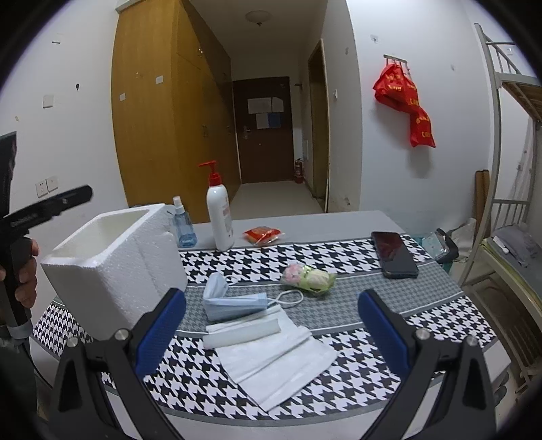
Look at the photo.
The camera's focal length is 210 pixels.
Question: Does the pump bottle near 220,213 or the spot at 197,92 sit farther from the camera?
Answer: spot at 197,92

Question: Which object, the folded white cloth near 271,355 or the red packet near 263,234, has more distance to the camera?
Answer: red packet

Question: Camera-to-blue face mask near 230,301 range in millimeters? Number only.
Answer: 268

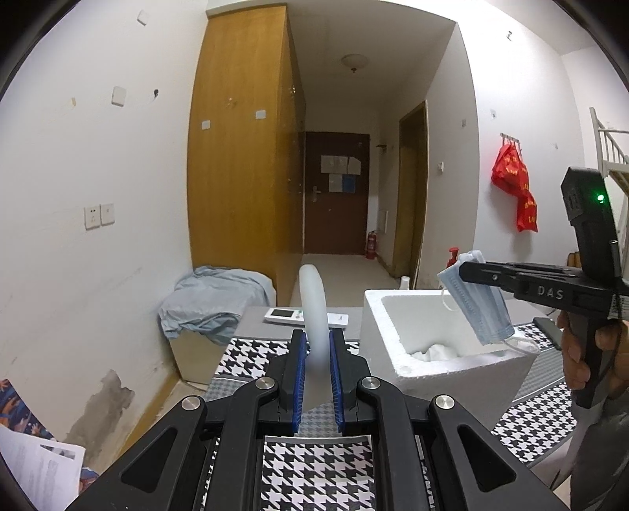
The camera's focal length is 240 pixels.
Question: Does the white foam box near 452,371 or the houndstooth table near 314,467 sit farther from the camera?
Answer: houndstooth table

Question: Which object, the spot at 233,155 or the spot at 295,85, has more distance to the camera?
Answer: spot at 295,85

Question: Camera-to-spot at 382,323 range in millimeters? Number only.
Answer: 247

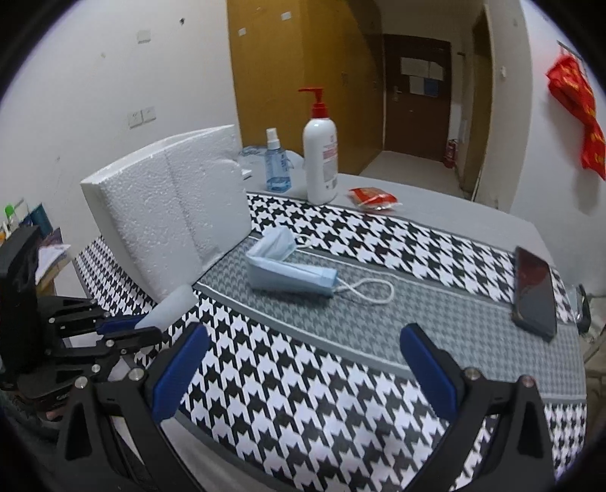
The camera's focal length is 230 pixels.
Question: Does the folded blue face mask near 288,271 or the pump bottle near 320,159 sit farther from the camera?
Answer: pump bottle

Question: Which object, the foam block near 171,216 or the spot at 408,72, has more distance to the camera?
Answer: spot at 408,72

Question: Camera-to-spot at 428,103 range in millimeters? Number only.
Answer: 2531

